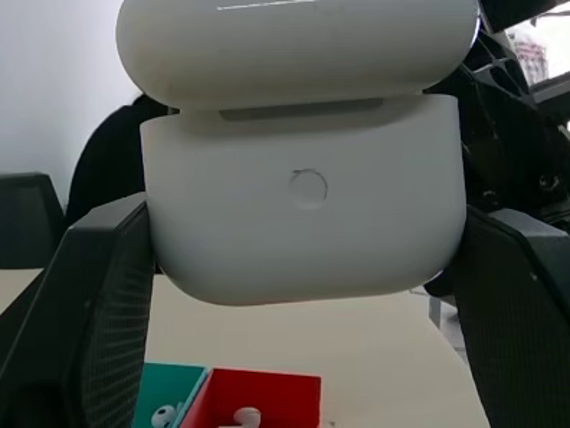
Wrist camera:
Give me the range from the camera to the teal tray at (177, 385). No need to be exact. Approx. 16 in
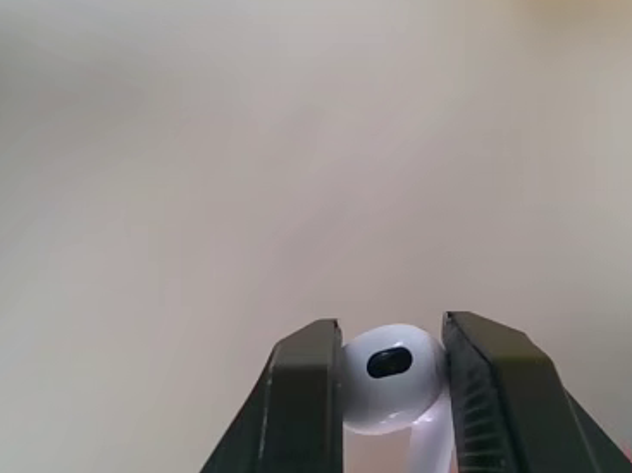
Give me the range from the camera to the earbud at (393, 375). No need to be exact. Approx. 4 in
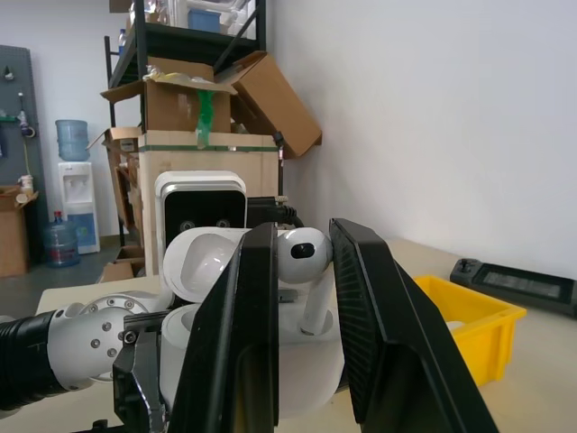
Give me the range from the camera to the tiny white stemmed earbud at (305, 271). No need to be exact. Approx. 4 in
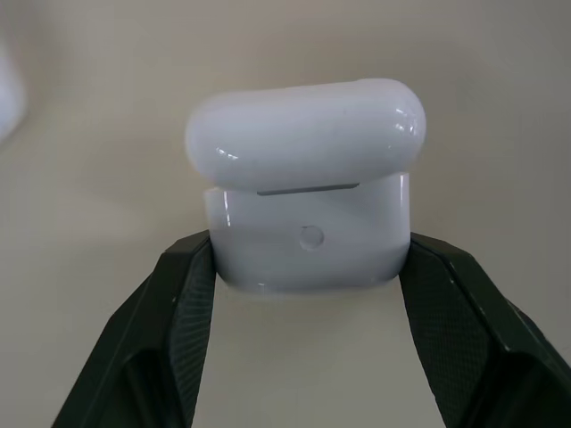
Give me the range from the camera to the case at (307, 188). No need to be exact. Approx. 3 in
